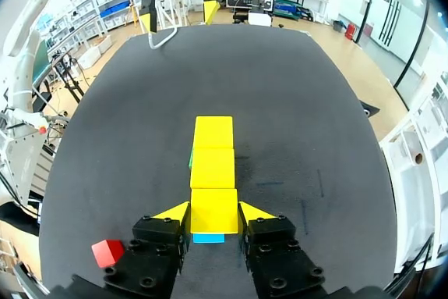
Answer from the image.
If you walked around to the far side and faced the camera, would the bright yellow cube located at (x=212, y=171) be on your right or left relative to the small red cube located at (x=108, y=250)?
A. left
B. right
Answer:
A.
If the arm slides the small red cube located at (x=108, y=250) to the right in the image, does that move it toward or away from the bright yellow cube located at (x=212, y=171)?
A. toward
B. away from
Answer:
A.
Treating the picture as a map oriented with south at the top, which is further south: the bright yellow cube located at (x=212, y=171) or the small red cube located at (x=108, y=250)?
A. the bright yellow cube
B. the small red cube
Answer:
A.
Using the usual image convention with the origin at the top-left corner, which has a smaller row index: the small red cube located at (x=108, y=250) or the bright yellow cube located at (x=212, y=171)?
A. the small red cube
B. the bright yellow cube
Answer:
B.
